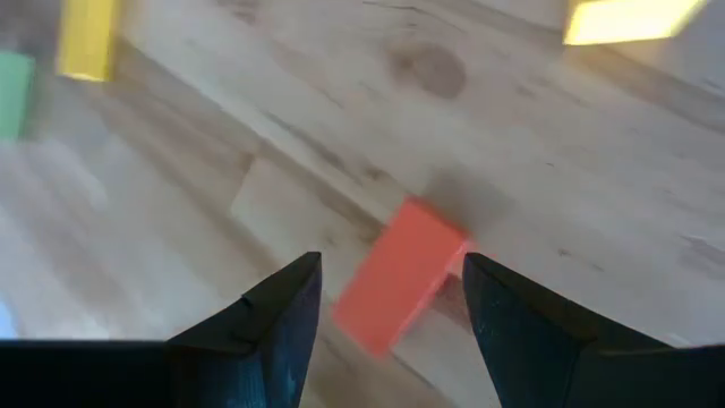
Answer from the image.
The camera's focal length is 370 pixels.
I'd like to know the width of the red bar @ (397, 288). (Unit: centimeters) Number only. 2.8
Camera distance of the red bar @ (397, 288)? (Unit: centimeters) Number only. 14.3
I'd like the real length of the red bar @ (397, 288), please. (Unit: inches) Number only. 2.4
